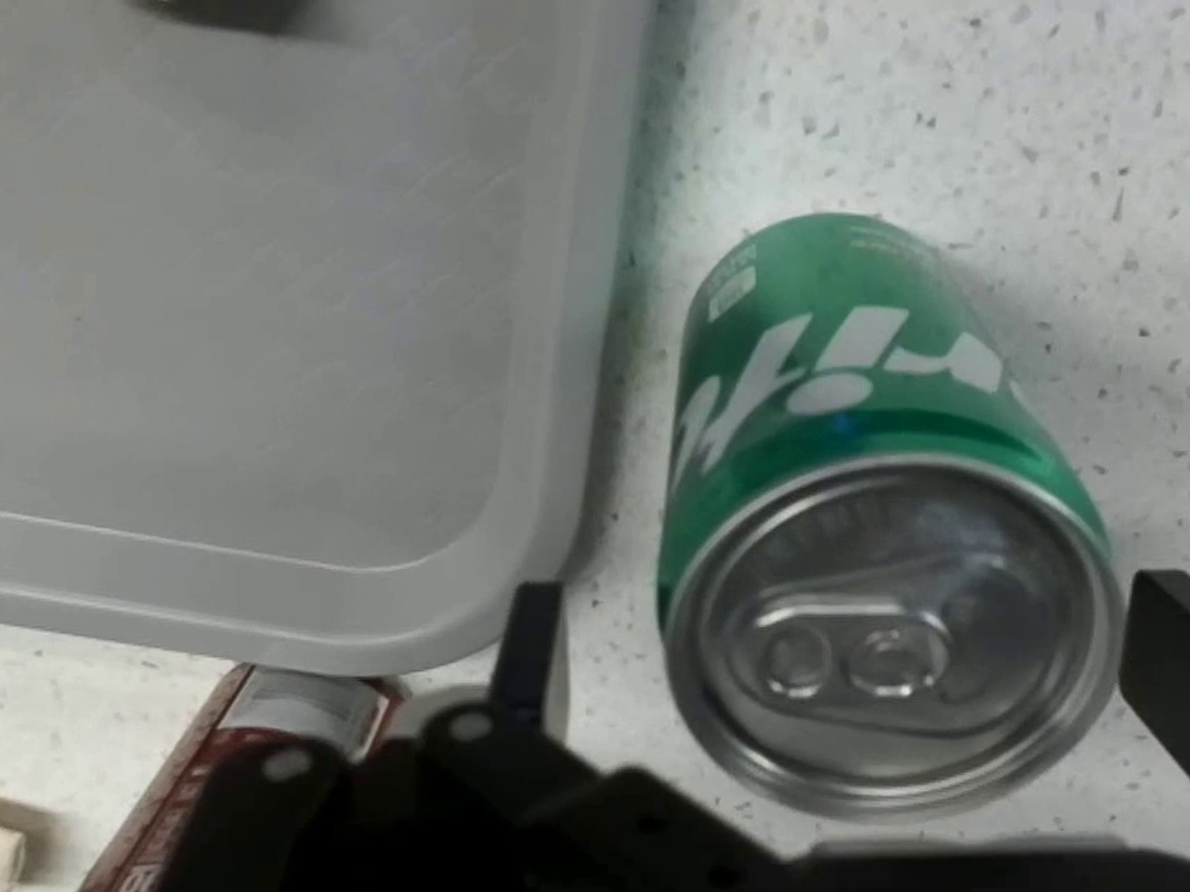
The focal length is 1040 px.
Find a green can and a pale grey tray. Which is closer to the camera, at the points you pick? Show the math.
Green can: pixel (891, 599), depth: about 12.2 cm
Pale grey tray: pixel (170, 272), depth: about 21.3 cm
Depths: 12.2 < 21.3
Answer: green can
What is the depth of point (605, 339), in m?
0.199
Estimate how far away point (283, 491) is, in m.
0.237
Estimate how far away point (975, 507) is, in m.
0.115
